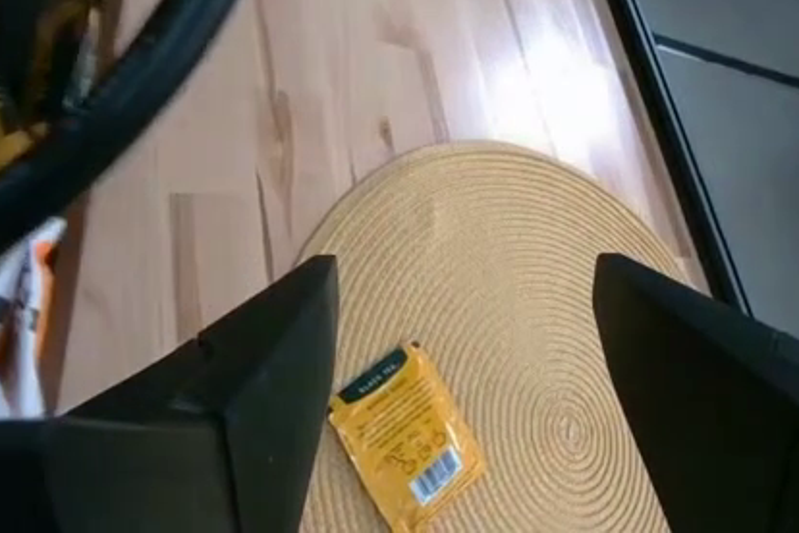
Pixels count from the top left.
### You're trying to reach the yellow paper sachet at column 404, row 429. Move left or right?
Left

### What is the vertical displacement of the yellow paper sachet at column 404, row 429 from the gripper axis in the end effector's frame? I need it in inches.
Down: 6.3 inches

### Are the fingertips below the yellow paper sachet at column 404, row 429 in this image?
No

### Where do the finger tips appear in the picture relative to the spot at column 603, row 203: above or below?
Below

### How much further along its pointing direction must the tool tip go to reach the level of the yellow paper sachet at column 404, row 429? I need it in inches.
5.6 inches

